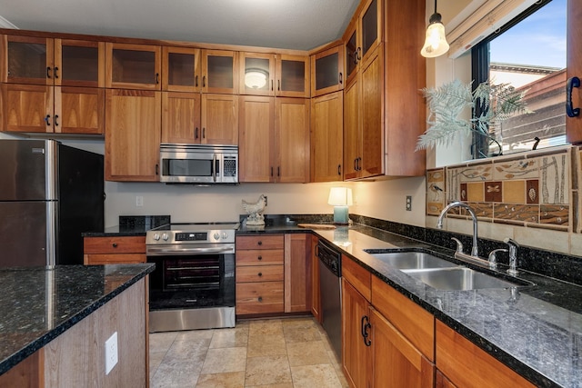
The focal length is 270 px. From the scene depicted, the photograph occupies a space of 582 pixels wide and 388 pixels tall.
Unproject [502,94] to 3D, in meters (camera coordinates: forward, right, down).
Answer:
(1.36, 1.07, -0.50)

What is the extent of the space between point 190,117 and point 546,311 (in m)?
2.73

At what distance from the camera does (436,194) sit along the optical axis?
5.65ft

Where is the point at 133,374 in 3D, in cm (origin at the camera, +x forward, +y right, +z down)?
(104, -62, 71)

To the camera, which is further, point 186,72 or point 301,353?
point 186,72

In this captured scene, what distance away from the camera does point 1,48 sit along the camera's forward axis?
2.37 m

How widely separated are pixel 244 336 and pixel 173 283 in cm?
78

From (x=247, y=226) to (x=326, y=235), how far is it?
0.93 m

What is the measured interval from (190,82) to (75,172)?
1307mm

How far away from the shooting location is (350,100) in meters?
2.38

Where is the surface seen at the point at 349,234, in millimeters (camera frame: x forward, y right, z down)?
(2172, 476, 332)

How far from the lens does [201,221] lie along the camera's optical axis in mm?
2953

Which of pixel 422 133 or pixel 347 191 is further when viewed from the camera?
pixel 347 191

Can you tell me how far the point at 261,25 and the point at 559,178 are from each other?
2481 mm

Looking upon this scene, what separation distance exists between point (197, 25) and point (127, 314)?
8.36 feet

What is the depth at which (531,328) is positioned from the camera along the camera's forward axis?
650 millimetres

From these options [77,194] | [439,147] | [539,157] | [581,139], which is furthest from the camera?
[77,194]

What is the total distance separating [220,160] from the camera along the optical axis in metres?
2.61

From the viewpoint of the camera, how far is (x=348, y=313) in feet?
5.21

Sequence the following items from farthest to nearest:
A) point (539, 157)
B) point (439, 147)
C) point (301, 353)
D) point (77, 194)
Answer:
point (77, 194) > point (301, 353) > point (439, 147) > point (539, 157)

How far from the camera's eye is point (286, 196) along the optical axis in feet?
10.1

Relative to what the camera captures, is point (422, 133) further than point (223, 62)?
No

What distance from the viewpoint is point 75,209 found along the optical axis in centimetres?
236
